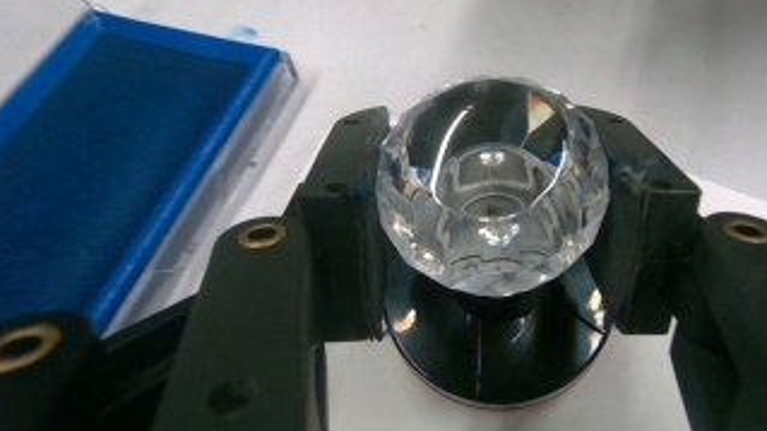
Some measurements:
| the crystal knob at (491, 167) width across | 0.04 metres |
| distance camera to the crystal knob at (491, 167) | 0.09 metres |
